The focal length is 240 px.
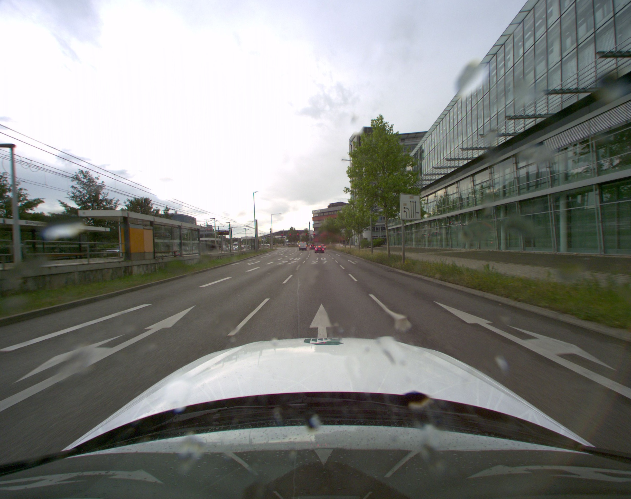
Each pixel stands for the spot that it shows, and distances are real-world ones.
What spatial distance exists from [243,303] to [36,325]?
13.5ft

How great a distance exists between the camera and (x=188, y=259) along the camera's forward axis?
63.6 feet

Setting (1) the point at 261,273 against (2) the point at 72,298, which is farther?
(1) the point at 261,273

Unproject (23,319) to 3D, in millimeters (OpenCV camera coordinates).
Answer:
(-6726, 1597, 5365)

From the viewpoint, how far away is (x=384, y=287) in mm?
8763

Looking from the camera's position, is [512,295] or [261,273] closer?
[512,295]

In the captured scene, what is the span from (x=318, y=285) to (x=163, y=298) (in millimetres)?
5267

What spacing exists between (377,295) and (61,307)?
872 centimetres

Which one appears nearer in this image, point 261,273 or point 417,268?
point 417,268

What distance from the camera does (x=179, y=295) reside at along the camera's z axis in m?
7.85

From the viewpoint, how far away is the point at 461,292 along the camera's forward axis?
7696 mm

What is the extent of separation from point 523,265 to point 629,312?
8748 millimetres

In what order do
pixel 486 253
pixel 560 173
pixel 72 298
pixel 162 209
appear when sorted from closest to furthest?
pixel 72 298, pixel 560 173, pixel 486 253, pixel 162 209

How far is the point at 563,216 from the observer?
15.7 m

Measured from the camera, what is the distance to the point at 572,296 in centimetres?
506

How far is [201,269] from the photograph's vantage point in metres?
16.4

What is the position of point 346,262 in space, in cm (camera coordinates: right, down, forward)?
(243, 136, 2203)

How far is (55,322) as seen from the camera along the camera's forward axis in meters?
5.07

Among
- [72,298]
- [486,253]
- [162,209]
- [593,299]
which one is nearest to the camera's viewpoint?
[593,299]

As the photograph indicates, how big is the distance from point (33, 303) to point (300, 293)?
7.23 metres

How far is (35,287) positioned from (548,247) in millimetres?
27976

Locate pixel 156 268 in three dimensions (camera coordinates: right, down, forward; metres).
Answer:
(-10.29, 1.24, 14.85)

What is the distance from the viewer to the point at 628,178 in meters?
11.9
